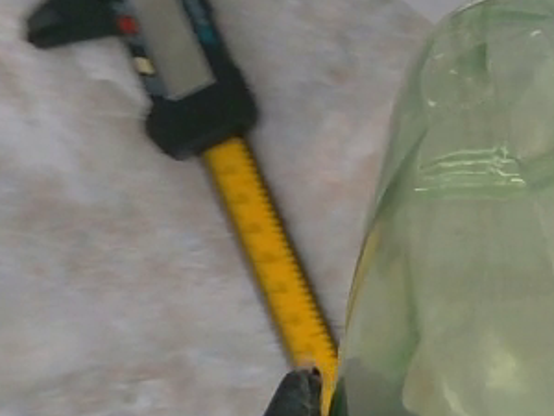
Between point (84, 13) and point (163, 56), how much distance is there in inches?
1.34

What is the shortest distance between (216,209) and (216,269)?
0.019 metres

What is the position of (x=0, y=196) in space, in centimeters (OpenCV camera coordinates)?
(-9.1, -0.4, 24.5)

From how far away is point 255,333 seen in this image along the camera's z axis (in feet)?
0.758

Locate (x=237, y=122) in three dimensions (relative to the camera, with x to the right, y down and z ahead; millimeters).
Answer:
(-12, -26, 220)

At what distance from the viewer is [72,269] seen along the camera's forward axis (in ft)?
0.789

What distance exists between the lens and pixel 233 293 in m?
0.232

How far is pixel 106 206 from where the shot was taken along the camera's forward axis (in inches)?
9.42

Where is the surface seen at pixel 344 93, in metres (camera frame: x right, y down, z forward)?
(0.022, -0.037, 0.229)

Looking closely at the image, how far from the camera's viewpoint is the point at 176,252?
235 mm

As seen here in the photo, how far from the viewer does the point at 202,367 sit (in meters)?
0.233

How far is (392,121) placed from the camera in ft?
0.726

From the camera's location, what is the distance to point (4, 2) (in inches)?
9.72

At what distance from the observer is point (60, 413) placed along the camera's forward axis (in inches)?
9.43

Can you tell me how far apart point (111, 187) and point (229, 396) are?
0.250ft

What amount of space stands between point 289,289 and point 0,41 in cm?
12.9

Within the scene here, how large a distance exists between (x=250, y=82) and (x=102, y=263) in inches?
2.96
